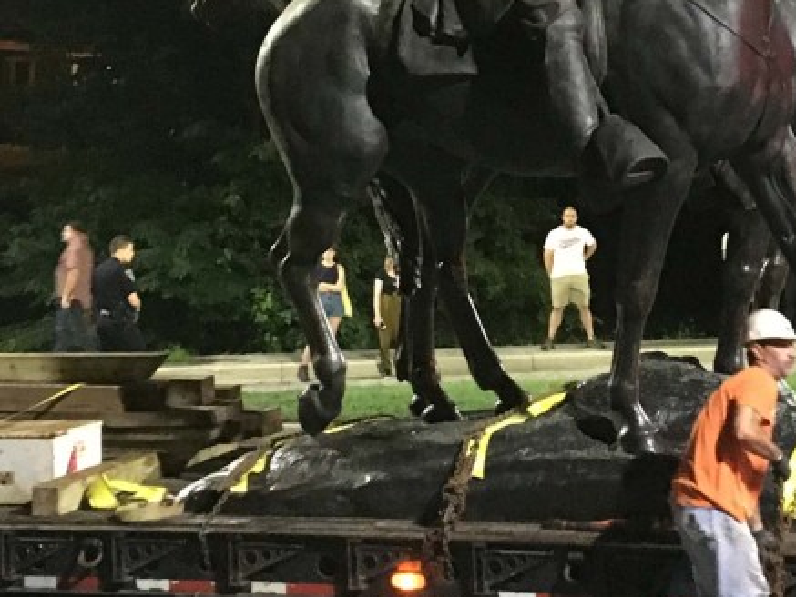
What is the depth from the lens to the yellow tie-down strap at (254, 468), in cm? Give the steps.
Edge pixels: (272, 449), (233, 494)
Real span across the view ≈ 24.4 cm
Span in the image = sqrt((272 - 233)^2 + (494 - 449)^2) = 60 px
Focal length ≈ 1470 px
Depth = focal length * real span / span in the image = 1470 * 24.4 / 60 = 597.8 cm
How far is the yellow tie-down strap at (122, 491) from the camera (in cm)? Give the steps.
Edge pixels: (84, 492), (170, 495)
Real span across the view ≈ 36.0 cm
Span in the image = sqrt((170 - 84)^2 + (495 - 492)^2) = 86 px
Depth = focal length * real span / span in the image = 1470 * 36.0 / 86 = 615.3 cm
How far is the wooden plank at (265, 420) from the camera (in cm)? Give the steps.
Edge pixels: (242, 422), (283, 422)
Real span across the view ≈ 21.4 cm
Span in the image = 283 - 242 = 41 px
Depth = focal length * real span / span in the image = 1470 * 21.4 / 41 = 767.3 cm
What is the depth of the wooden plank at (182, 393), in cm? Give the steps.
Edge pixels: (163, 392), (215, 391)
Real span across the view ≈ 26.9 cm
Span in the image = sqrt((215 - 163)^2 + (392 - 391)^2) = 52 px
Depth = focal length * real span / span in the image = 1470 * 26.9 / 52 = 760.4 cm
